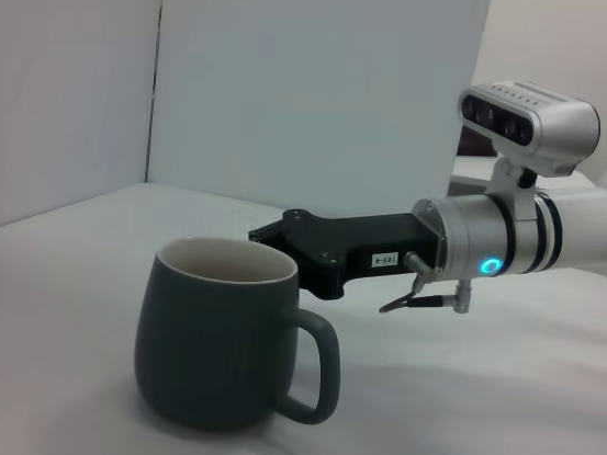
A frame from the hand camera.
In this image, the depth of the cup is roughly 0.339 m.
Side to side, the width of the cup is about 0.110 m.
